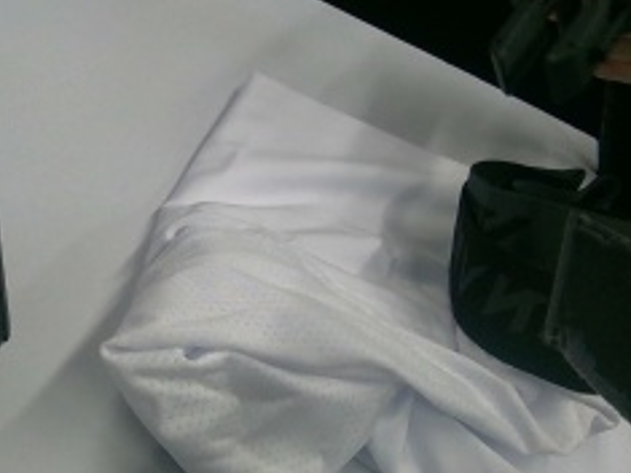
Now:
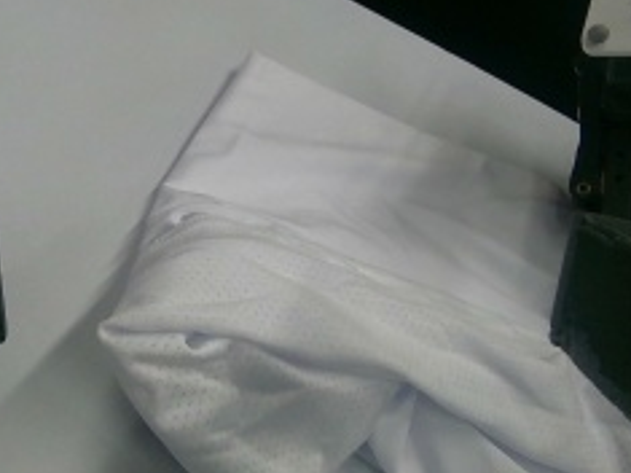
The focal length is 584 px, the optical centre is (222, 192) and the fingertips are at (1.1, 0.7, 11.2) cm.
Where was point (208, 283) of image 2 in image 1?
[204, 297]
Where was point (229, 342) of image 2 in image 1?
[227, 354]
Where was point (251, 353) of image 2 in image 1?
[249, 364]
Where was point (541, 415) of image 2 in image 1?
[535, 416]
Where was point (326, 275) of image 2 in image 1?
[321, 286]
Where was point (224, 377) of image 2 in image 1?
[223, 387]
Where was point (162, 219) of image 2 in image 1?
[161, 237]
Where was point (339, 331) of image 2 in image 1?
[335, 341]
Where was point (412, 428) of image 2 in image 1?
[409, 432]
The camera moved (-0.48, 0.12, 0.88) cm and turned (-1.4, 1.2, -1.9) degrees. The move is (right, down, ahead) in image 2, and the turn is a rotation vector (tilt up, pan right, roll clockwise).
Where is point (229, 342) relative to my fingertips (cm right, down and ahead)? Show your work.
In image 1: (227, 354)
Lens distortion: small
With the camera's turn undone = (227, 354) rotated by (1.4, -1.2, 1.9) degrees = (210, 339)
Parallax in x = 210 − 229 = -19 px
Pixels from centre = 210 − 222 = -12 px
Depth = (focal length × move right − pixels from centre × move ahead) ÷ parallax = (584 × (-0.48) − (-12) × 0.88) ÷ (-19) = (-280.32 − (-10.56)) ÷ (-19) = -269.76 ÷ (-19) = 14.2 cm
Right of the camera = (x − centre x) × depth ÷ focal length = (229 − 222) × 14.2 ÷ 584 = 0.2 cm
Down from the camera = (y − centre y) × depth ÷ focal length = (342 − 192) × 14.2 ÷ 584 = 3.6 cm
From the fingertips = (right, down, depth) − fingertips = (0.2, 3.6, 14.2) − (1.1, 0.7, 11.2) = (-0.9, 2.9, 3.0) cm
Between the fingers? no
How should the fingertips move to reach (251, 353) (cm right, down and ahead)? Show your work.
In image 1: (249, 364)
Lens distortion: small
With the camera's turn undone = (249, 364) rotated by (1.4, -1.2, 1.9) degrees = (231, 349)
Parallax in x = 231 − 251 = -20 px
Pixels from centre = 231 − 222 = 9 px
Depth = (focal length × move right − pixels from centre × move ahead) ÷ parallax = (584 × (-0.48) − 9 × 0.88) ÷ (-20) = (-280.32 − 7.92) ÷ (-20) = -288.24 ÷ (-20) = 14.4 cm
Right of the camera = (x − centre x) × depth ÷ focal length = (251 − 222) × 14.4 ÷ 584 = 0.7 cm
Down from the camera = (y − centre y) × depth ÷ focal length = (353 − 192) × 14.4 ÷ 584 = 4.0 cm
From the fingertips = (right, down, depth) − fingertips = (0.7, 4.0, 14.4) − (1.1, 0.7, 11.2) = (-0.4, 3.3, 3.2) cm
Between the fingers? no
